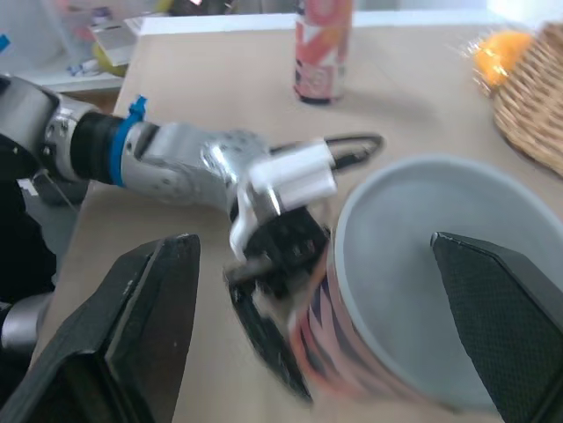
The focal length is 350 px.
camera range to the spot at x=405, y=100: 46 cm
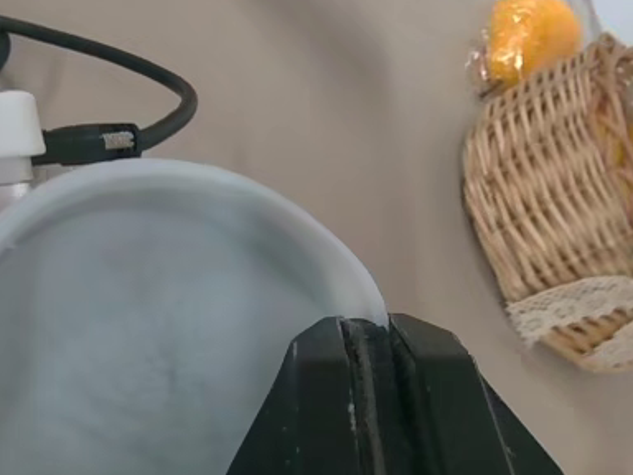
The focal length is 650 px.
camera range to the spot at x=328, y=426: 6 cm
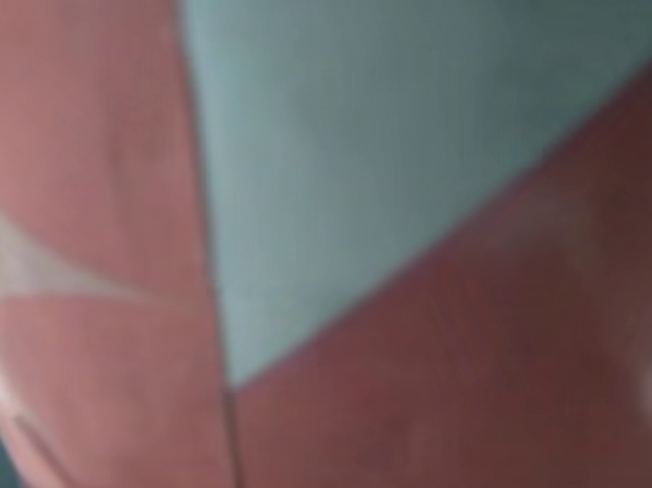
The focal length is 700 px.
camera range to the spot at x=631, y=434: 6 cm
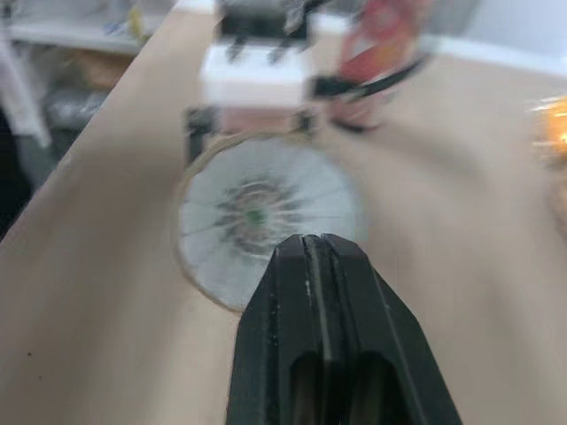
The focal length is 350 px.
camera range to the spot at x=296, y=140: 15 cm
